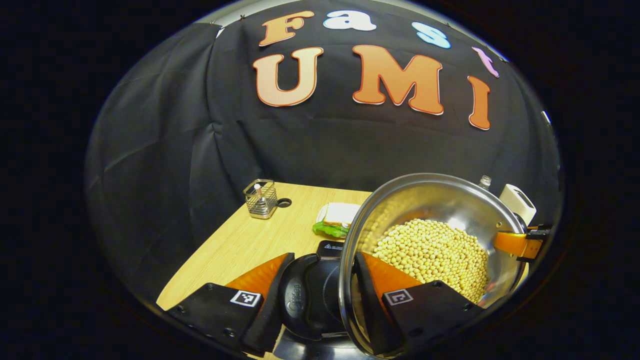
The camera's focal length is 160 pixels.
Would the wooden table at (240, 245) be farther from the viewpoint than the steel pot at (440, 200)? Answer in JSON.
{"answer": true}
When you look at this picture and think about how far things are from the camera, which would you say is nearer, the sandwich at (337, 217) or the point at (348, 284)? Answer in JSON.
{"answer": "point at (348, 284)"}
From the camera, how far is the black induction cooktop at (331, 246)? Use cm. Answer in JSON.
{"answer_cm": 30.8}
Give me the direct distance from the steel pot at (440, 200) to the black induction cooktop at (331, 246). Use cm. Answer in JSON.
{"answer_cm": 23.4}
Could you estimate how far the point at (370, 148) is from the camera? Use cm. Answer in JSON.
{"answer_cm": 55.7}
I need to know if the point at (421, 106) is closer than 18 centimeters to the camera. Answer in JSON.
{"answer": false}
